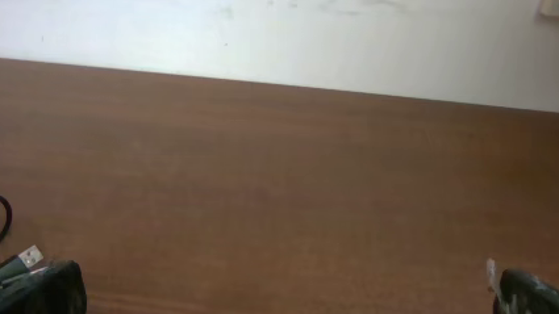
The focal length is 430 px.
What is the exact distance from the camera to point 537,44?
575mm

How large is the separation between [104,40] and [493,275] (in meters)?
0.565

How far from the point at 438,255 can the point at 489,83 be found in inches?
14.40

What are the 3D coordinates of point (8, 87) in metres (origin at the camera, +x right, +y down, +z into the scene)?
(-0.348, -0.090, 0.552)

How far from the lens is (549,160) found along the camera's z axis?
501 mm

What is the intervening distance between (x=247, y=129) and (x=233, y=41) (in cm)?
16.2

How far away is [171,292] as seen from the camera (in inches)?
11.94

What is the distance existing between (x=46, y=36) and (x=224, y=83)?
26.2 centimetres

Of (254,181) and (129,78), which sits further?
(129,78)

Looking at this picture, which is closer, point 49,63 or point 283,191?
point 283,191

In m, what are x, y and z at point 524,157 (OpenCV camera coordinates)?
(0.297, 0.000, 0.505)

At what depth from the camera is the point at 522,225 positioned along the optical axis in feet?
1.300

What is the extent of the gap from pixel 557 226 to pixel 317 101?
0.318 metres

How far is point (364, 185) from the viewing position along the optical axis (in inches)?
16.89

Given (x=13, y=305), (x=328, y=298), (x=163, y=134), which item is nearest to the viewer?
(x=13, y=305)

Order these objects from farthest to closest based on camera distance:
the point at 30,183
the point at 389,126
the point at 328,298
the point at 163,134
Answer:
the point at 389,126 → the point at 163,134 → the point at 30,183 → the point at 328,298

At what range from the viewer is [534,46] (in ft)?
1.891

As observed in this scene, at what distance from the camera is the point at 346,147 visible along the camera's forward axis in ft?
1.608

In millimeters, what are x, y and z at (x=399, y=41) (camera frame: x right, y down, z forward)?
(169, -163, 585)

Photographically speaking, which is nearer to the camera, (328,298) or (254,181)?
(328,298)

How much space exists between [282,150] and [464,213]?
0.197 meters

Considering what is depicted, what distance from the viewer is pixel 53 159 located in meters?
0.426

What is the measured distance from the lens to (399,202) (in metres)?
0.410
